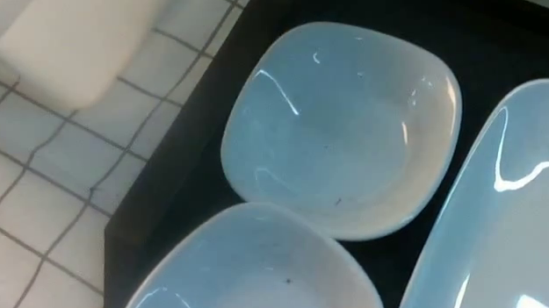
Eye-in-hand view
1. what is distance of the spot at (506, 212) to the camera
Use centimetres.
~42.3 cm
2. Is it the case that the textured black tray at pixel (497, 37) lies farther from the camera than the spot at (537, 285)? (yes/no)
yes
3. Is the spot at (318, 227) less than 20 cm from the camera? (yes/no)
no
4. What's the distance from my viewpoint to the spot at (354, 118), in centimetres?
~46.3 cm
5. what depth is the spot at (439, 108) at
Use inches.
~17.4 in
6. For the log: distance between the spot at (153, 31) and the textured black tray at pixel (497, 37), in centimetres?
~21.7 cm
